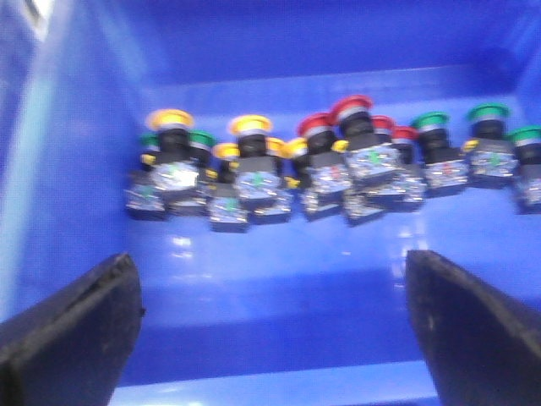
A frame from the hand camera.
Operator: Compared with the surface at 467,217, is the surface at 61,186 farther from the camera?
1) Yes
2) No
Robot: 2) No
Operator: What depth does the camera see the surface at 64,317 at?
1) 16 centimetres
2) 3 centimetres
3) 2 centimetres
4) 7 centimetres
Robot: 4) 7 centimetres
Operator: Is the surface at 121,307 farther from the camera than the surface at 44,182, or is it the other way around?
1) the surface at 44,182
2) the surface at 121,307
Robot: 1) the surface at 44,182
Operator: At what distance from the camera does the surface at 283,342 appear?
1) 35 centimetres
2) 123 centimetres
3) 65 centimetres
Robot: 1) 35 centimetres
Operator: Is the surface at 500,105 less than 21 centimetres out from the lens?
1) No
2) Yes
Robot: 1) No
